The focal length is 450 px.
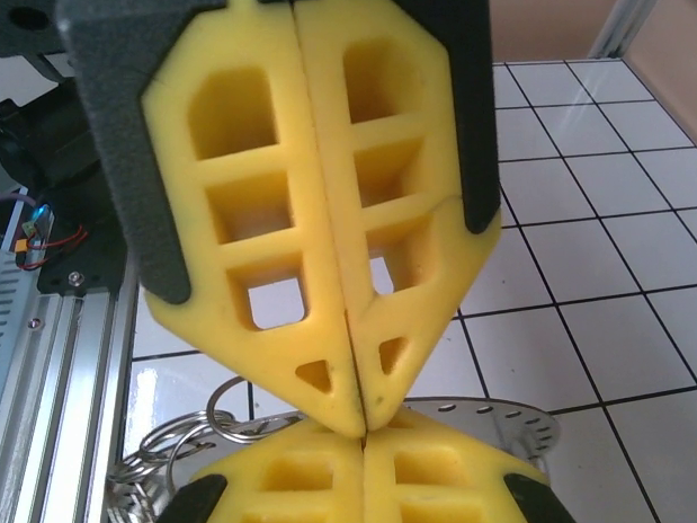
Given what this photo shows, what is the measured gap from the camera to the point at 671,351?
41.8 centimetres

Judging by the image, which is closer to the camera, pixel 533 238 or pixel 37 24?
pixel 37 24

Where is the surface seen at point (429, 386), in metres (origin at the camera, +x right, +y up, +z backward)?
(0.071, -0.108, -0.386)

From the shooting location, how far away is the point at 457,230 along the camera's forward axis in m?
0.065

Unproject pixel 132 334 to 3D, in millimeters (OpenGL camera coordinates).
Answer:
(-192, -64, -394)

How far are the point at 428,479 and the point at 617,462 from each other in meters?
0.377

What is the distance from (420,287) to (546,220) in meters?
0.487

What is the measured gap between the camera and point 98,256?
0.427 metres

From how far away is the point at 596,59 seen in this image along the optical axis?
29.87 inches

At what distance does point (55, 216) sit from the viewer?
1.437ft

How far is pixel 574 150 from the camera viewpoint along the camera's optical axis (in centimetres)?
57.1

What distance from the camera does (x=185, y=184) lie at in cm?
5.5

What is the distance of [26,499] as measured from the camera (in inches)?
12.60

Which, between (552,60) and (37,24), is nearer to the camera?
(37,24)

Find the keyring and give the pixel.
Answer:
(187,431)

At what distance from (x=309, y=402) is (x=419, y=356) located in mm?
18

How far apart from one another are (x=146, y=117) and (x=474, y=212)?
0.045 metres

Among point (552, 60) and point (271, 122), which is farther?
point (552, 60)
